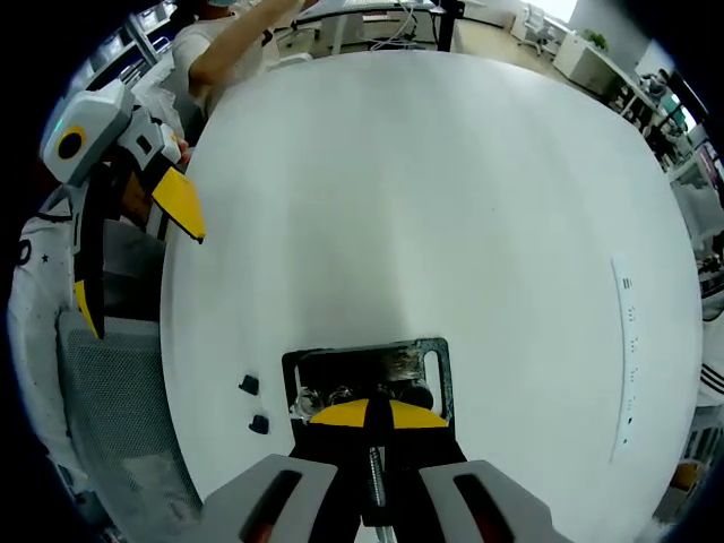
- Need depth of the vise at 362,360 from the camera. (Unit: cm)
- 15.1 cm.
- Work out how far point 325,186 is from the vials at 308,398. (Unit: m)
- 0.196 m.
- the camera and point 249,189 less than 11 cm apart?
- No.
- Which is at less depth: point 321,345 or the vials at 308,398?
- The vials at 308,398.
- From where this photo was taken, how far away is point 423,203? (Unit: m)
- 0.217 m.
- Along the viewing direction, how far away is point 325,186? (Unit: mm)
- 226 mm.
